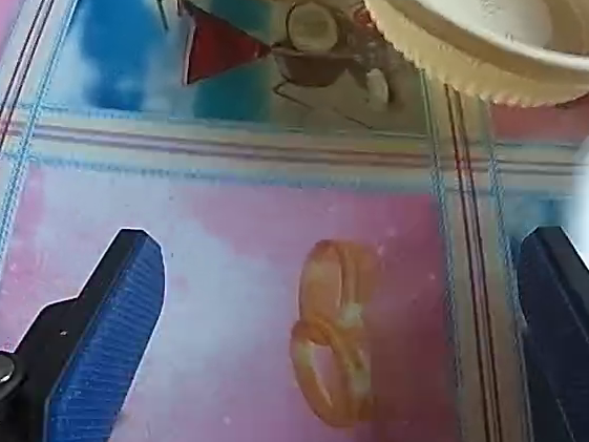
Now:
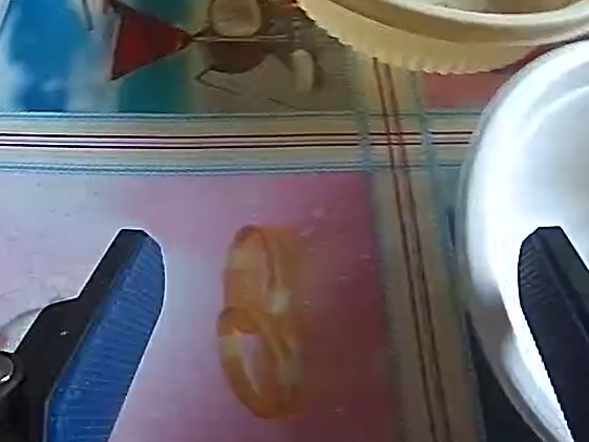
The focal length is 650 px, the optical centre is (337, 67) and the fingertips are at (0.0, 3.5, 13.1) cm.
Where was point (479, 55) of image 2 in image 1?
[545, 91]
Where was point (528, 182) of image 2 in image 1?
out of view
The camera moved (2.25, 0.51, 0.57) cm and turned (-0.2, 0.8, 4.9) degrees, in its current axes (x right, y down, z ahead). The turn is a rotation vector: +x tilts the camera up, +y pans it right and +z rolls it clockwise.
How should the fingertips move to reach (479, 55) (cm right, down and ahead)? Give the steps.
In image 1: (545, 91)
Lens distortion: too large to triangulate
Estimated depth ≈ 18.4 cm
Right of the camera = (x - centre x) * depth / focal length = (479 - 337) * 18.4 / 650 = 4.0 cm
Down from the camera = (y - centre y) * depth / focal length = (55 - 67) * 18.4 / 650 = -0.3 cm
From the fingertips = (right, down, depth) - fingertips = (4.0, -0.3, 18.4) - (0.0, 3.5, 13.1) = (4.0, -3.8, 5.3) cm
Is that point where the fingertips would close? no
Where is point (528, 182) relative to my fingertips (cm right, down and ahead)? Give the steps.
In image 1: out of view, so can't triangulate
Estimated depth ≈ 15.8 cm
Right of the camera ≈ 4.8 cm
Down from the camera ≈ 2.9 cm
From the fingertips = (right, down, depth) - fingertips = (4.8, 2.9, 15.8) - (0.0, 3.5, 13.1) = (4.8, -0.6, 2.7) cm
Is that point where the fingertips would close? no
